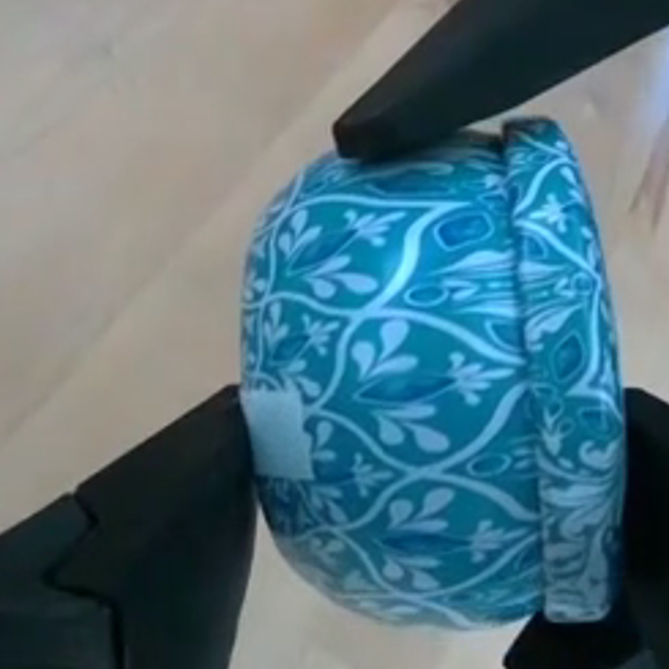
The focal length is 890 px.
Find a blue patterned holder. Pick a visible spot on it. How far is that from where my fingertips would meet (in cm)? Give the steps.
Where the fingertips would meet: at (428, 425), depth ≈ 11.0 cm
Blue patterned holder: at (432, 389), depth ≈ 8.6 cm
Forward = object depth − fingertip depth = 8.6 − 11.0 = -2.4 cm
Right of the fingertips ≈ -0.2 cm
Down from the fingertips ≈ -0.8 cm
Distance = √(forward² + right² + down²) = √((-2.4)² + (-0.2)² + (-0.8)²) = 2.5 cm
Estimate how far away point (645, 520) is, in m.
0.091
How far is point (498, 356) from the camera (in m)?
0.086
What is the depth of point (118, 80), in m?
0.251
